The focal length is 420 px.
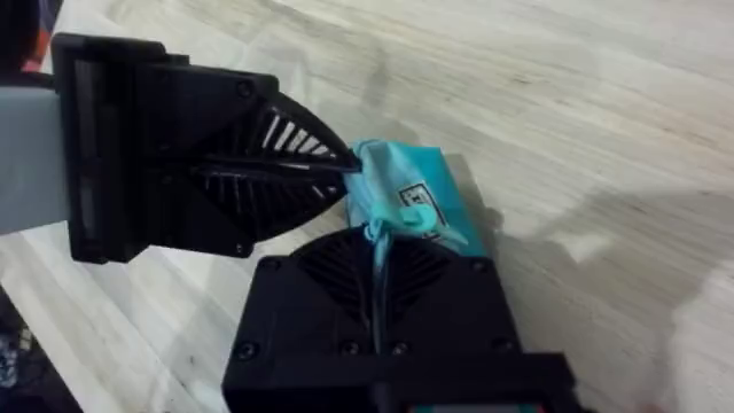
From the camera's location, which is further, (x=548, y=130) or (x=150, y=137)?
(x=548, y=130)

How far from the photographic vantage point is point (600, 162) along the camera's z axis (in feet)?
0.827

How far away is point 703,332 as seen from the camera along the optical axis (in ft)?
0.728

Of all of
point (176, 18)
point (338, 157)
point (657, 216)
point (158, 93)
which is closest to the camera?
point (158, 93)

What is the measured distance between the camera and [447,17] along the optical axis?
0.308 meters

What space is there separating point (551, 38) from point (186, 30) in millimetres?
371

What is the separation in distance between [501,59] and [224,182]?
201 millimetres

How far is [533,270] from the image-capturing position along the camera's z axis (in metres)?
0.264

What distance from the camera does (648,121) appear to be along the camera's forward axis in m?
0.243

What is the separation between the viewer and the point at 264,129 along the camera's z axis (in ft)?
0.636

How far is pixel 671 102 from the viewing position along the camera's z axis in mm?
238

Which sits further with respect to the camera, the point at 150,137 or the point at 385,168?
the point at 385,168

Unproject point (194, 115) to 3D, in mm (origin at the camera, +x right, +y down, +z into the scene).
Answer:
(-77, -37, 182)

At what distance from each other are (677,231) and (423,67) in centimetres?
19.3

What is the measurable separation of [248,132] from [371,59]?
0.174 meters

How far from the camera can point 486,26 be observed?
0.294m

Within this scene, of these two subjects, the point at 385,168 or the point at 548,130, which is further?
the point at 548,130

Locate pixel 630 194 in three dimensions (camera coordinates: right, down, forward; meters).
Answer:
(0.150, -0.003, 0.243)

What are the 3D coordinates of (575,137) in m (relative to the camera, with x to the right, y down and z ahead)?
(0.126, -0.039, 0.260)

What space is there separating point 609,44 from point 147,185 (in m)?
0.272

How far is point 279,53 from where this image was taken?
1.259 ft

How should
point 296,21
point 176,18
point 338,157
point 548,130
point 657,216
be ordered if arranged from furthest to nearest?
point 176,18 > point 296,21 > point 548,130 > point 657,216 > point 338,157

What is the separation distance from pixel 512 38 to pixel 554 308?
17.9 cm
